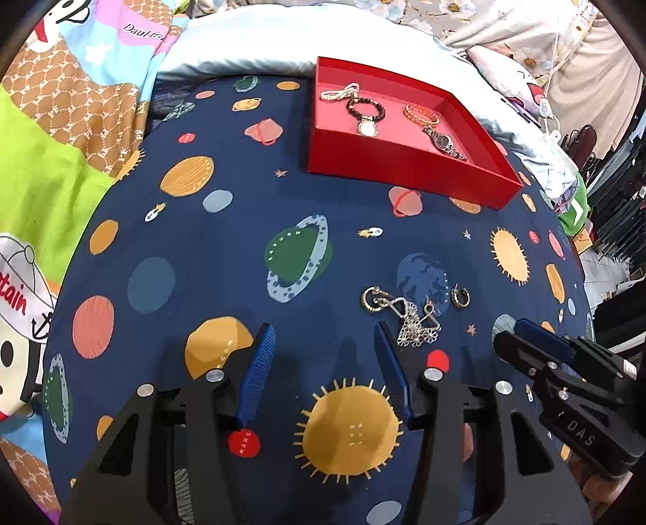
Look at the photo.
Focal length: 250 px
How far back from the lens is the watch near (444, 143)?
Roughly 27.4 centimetres from the viewpoint.
How much distance separates the camera from the point at (301, 446)?
The point at (301, 446) sits about 11.6 centimetres away.
depth from camera for the red tray near (404, 170)
Somewhere near 20.6 centimetres.
